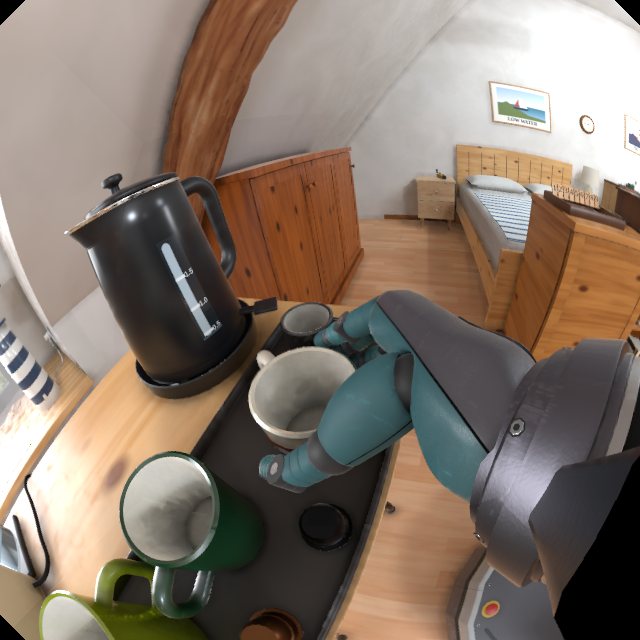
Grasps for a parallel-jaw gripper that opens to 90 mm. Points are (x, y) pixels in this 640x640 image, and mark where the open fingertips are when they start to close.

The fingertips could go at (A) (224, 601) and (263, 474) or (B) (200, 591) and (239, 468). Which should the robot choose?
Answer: B

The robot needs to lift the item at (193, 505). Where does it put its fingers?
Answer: [[173, 579], [214, 459]]

